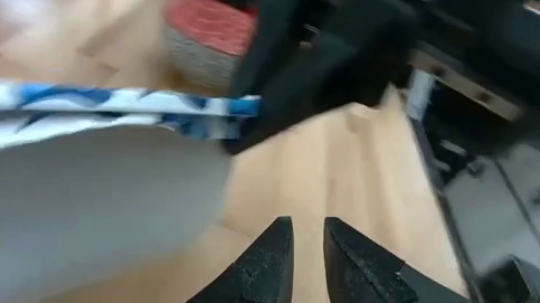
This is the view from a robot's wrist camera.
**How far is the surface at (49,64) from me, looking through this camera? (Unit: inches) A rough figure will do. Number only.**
12

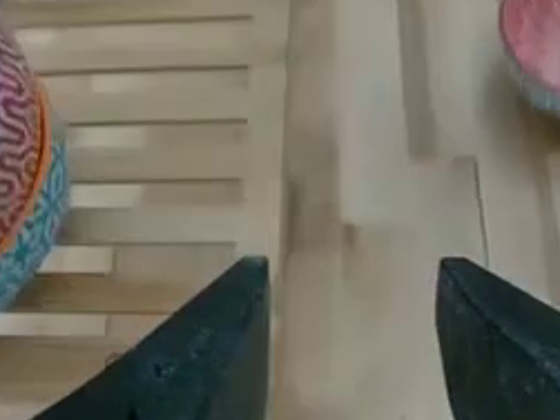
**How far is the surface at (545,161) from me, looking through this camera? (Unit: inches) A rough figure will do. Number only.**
18

